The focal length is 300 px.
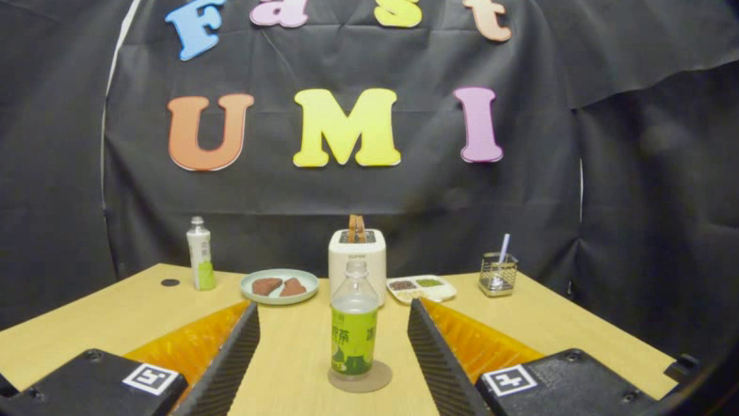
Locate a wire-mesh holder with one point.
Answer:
[498, 275]

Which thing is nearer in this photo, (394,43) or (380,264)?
(380,264)

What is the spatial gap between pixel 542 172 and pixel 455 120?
1.366 feet

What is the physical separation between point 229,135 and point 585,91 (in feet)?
4.445

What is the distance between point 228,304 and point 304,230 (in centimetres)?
38.7

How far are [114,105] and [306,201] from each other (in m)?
0.871

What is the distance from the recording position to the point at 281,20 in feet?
2.878

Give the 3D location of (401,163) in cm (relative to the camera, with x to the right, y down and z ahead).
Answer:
(10.5, -16.4, 97.0)

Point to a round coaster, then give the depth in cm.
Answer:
(367, 383), 37.8 cm

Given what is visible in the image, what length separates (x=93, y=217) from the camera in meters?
0.732

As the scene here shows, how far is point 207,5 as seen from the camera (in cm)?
82.5

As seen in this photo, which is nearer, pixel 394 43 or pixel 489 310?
pixel 489 310

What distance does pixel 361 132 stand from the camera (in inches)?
37.65

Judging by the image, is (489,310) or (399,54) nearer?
(489,310)

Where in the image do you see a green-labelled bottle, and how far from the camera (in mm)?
[355, 329], 378 mm

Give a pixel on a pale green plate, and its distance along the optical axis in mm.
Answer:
(280, 285), 764 mm

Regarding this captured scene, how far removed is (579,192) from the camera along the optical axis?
99.8cm

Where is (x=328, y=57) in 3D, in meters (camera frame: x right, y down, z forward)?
(-0.133, -0.591, 0.917)

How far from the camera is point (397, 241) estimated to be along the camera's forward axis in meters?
0.981

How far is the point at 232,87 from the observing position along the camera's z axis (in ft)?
2.934

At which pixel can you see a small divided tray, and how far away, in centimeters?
(421,289), 73.4 centimeters

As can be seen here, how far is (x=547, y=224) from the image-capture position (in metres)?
1.013

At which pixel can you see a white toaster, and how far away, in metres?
(341, 254), 0.643 metres
